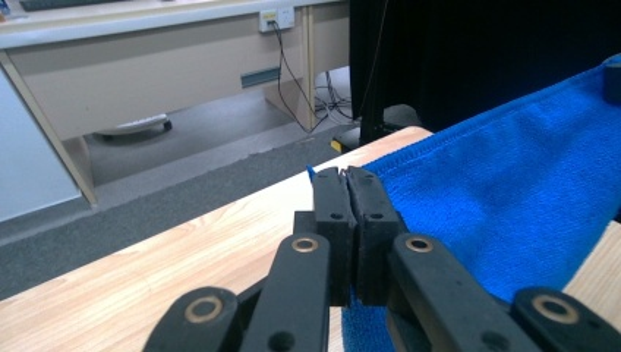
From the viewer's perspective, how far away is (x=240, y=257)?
42.6 centimetres

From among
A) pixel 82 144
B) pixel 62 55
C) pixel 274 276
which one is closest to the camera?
pixel 274 276

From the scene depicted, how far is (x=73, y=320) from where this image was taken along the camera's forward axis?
14.21 inches

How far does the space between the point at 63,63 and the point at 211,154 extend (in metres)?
0.72

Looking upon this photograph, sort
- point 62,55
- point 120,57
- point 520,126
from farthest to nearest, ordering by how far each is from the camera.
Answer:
point 120,57 > point 62,55 > point 520,126

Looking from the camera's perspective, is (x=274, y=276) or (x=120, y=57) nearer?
(x=274, y=276)

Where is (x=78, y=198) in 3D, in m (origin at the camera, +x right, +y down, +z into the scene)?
(-0.985, 0.096, 1.334)

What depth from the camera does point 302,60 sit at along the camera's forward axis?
1633 mm

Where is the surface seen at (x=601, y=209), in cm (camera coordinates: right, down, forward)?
(17.3, 2.0, 18.8)

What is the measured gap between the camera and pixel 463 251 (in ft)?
0.51

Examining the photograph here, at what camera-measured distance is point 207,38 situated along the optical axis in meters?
1.33

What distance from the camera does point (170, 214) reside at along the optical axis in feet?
4.33

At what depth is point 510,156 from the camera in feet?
0.58

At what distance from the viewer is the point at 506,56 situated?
116.7 centimetres

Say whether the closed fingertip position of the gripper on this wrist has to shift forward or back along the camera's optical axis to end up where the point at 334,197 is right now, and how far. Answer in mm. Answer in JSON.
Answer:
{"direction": "back", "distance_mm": 21}

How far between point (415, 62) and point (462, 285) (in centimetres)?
166.9

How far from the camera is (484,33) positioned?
1198 mm

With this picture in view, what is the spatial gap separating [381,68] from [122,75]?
3.625ft

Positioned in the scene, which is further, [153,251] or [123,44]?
[123,44]

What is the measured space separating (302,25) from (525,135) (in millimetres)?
1529

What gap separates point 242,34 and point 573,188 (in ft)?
4.73

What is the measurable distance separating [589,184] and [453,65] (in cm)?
133.7

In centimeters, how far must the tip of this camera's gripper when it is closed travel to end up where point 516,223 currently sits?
12.5

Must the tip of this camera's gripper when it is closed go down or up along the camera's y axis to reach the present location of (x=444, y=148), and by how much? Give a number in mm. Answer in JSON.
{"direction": "up", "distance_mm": 21}

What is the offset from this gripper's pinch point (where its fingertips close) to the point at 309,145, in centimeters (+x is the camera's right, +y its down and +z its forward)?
(-1.7, -16.8, 159.8)

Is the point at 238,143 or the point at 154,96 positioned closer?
the point at 154,96

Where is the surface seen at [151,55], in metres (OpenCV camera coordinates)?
(-0.629, -0.476, 1.244)
